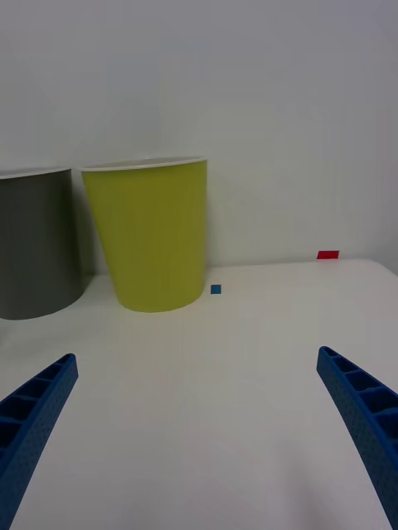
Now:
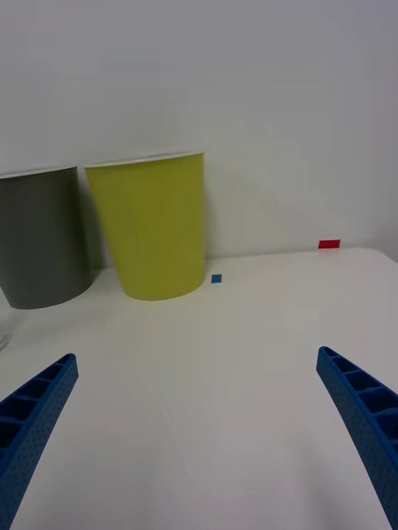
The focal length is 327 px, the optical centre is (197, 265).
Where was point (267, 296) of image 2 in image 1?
[270, 309]
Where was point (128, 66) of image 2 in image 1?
[129, 66]
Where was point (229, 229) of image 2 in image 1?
[227, 237]
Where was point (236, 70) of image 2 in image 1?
[240, 75]
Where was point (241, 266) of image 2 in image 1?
[240, 275]
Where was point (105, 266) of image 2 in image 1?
[97, 273]
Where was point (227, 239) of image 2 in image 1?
[225, 247]
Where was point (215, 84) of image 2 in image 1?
[218, 89]
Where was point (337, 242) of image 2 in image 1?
[336, 252]
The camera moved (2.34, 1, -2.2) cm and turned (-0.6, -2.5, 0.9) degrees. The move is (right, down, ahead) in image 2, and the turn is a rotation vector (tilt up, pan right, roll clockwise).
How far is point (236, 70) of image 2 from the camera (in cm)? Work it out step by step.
Same point in image 1: (240, 75)
Lens distortion: small
Without the rotation = (240, 75) rotated by (0.6, 2.5, -0.9) degrees = (252, 68)
Parallax in x = 252 - 236 = 16 px
Pixels from centre = 252 - 197 = 55 px
Depth = (focal length * move right - pixels from centre * move ahead) / parallax = (327 * 2.34 - 55 * (-2.2)) / 16 = (765.18 - (-121)) / 16 = 886.18 / 16 = 55.4 cm
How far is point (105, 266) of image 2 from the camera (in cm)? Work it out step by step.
Same point in image 1: (97, 273)
Lens distortion: small
Without the rotation = (97, 273) rotated by (0.6, 2.5, -0.9) degrees = (113, 271)
Parallax in x = 113 - 105 = 8 px, too small to triangulate
Estimated depth ~ 72.2 cm
